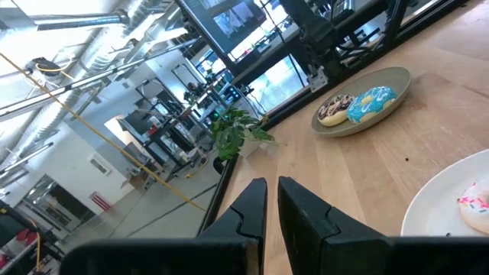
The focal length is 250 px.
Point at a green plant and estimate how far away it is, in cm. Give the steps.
Pixel: (234, 127)
Edges: (215, 139), (259, 120)
Size in pixels = √((259 - 215)² + (139 - 120)²) = 48 px
True size ≈ 12.6 cm
Distance from the camera = focal length × true size / size in pixels = 250 × 12.6 / 48 = 65.6 cm
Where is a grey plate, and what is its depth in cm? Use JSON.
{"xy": [393, 76], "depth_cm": 45.4}
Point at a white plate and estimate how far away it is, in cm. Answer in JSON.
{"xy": [432, 218], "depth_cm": 22.4}
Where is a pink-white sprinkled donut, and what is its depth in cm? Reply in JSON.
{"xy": [472, 202], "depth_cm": 20.2}
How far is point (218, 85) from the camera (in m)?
3.795
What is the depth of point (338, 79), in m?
0.635
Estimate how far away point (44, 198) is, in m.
3.992
